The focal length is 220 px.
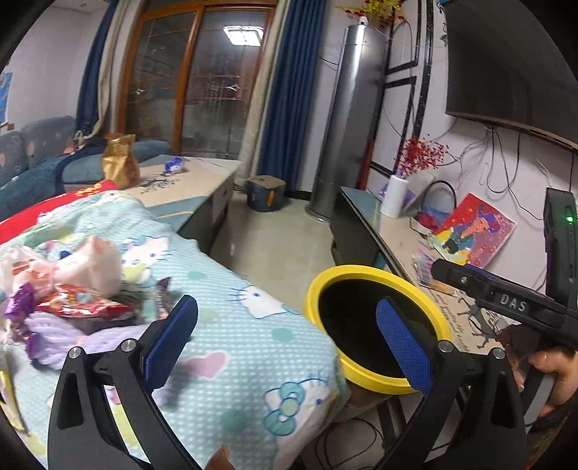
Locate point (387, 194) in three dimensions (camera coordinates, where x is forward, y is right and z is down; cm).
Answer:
(97.3, 48.0, -20.7)

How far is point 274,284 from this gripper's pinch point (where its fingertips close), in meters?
1.004

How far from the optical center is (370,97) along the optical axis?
4.810 ft

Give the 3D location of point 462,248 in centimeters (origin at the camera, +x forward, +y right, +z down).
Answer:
(64.2, 65.5, 4.1)

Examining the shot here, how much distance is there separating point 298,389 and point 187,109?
2598 millimetres

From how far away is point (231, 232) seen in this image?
4.846 feet

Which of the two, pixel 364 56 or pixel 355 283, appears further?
pixel 364 56

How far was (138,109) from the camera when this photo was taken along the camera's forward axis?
1826 millimetres

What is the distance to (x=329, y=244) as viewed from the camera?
1.565 meters

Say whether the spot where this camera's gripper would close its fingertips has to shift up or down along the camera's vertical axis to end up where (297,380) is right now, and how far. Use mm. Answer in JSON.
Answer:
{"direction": "down", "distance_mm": 86}

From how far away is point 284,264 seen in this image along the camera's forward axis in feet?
4.186

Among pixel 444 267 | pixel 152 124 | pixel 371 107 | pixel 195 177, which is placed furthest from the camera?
pixel 152 124

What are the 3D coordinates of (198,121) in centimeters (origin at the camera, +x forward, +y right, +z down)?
(203.8, -97.2, -126.5)

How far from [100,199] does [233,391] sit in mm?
471

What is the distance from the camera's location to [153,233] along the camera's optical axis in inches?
11.38

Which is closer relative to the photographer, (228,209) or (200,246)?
(200,246)

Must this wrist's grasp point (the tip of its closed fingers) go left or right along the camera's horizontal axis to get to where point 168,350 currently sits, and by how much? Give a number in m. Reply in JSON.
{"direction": "left", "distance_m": 0.048}

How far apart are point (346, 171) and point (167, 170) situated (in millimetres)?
1357

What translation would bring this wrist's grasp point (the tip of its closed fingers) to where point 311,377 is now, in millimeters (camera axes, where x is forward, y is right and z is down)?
(35, 21, 87)

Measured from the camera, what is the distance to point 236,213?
1731 millimetres

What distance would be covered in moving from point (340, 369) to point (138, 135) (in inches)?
114.47

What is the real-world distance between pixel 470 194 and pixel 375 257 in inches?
20.82

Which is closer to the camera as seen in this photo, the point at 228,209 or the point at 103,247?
the point at 103,247

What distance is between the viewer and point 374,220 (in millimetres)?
910

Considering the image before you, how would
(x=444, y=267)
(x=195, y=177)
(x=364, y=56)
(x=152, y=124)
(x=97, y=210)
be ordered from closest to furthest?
(x=444, y=267)
(x=97, y=210)
(x=195, y=177)
(x=364, y=56)
(x=152, y=124)

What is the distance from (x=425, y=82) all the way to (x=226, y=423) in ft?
5.423

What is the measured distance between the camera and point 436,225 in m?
0.841
